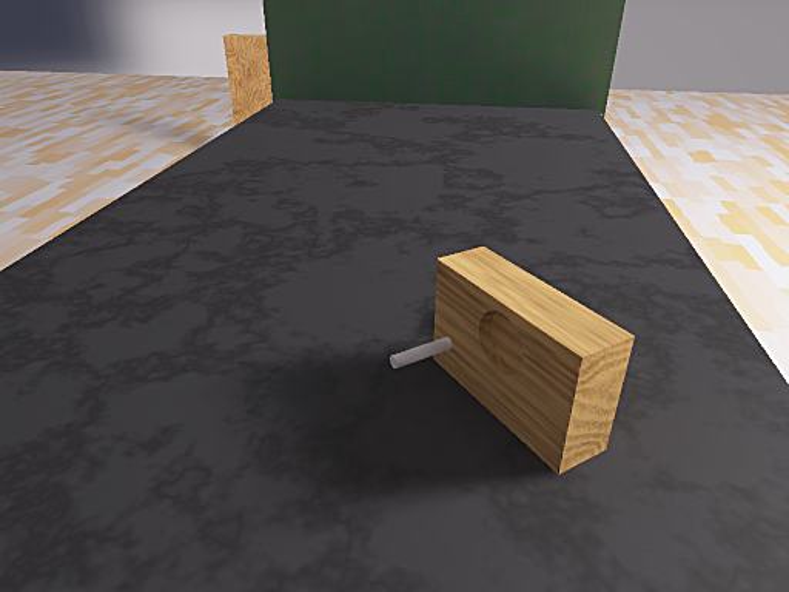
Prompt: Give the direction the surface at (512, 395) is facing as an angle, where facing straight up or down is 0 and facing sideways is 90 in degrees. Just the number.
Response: 90

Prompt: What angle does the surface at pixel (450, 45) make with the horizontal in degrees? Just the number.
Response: 90

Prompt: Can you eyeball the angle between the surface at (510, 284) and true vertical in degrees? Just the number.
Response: 90

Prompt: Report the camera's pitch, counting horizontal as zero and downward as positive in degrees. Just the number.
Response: 30

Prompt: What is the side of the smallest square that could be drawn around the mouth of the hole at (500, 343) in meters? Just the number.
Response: 0.036

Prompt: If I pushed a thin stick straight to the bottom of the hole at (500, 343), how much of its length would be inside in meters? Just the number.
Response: 0.009

